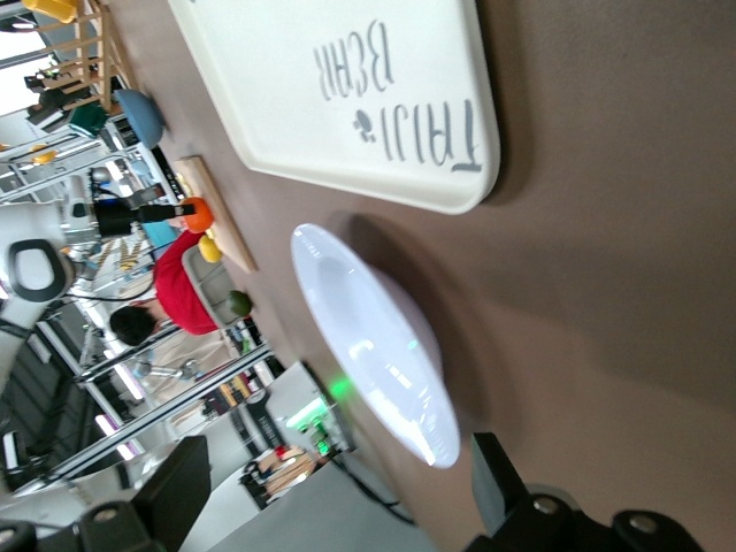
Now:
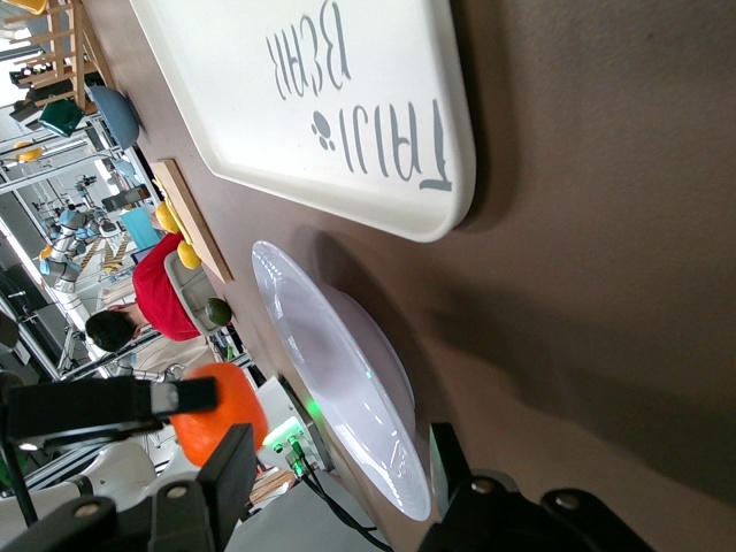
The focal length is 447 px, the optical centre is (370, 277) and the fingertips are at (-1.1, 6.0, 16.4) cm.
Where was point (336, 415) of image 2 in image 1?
[369, 383]
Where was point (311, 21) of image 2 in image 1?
[359, 36]
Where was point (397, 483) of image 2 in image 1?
[429, 436]
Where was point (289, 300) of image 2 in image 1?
[328, 279]
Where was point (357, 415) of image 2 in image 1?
[388, 381]
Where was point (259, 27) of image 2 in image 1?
[308, 39]
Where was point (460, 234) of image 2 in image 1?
[486, 207]
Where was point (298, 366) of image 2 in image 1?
[333, 340]
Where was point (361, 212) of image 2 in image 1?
[397, 192]
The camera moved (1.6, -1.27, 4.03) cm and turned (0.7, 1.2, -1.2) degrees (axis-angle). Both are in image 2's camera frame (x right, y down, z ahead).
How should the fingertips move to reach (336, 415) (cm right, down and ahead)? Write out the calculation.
In image 1: (369, 383)
Lens distortion: small
Without the rotation = (369, 383) rotated by (-0.7, -1.2, 1.2) degrees = (357, 389)
Shift in y = 389 - 415 = -26 px
Pixels from centre = 389 - 277 = 112 px
Depth = (focal length * move down - pixels from centre * move ahead) / shift = (447 * (-1.27) - 112 * 4.03) / (-26) = (-567.69 - 451.36) / (-26) = -1019.05 / (-26) = 39.2 cm
Right of the camera = (x - centre x) * depth / focal length = (336 - 370) * 39.2 / 447 = -3.0 cm
Down from the camera = (y - centre y) * depth / focal length = (415 - 277) * 39.2 / 447 = 12.1 cm
Offset = (right, down, depth) - fingertips = (-3.0, 12.1, 39.2) - (-1.1, 6.0, 16.4) = (-1.9, 6.1, 22.8) cm
Is that point where the fingertips would close? no
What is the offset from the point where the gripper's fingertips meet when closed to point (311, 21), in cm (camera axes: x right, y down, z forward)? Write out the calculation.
In image 1: (359, 36)
Lens distortion: small
Without the rotation = (359, 36) rotated by (-0.7, -1.2, 1.2) degrees = (355, 43)
Shift in x = 355 - 311 = 44 px
Pixels from centre = 355 - 370 = -15 px
Depth = (focal length * move right - pixels from centre * move ahead) / shift = (447 * 1.6 - (-15) * 4.03) / 44 = (715.2 - (-60.45)) / 44 = 775.65 / 44 = 17.6 cm
Right of the camera = (x - centre x) * depth / focal length = (311 - 370) * 17.6 / 447 = -2.3 cm
Down from the camera = (y - centre y) * depth / focal length = (21 - 277) * 17.6 / 447 = -10.1 cm
Offset = (right, down, depth) - fingertips = (-2.3, -10.1, 17.6) - (-1.1, 6.0, 16.4) = (-1.2, -16.1, 1.2) cm
Is that point where the fingertips would close? no
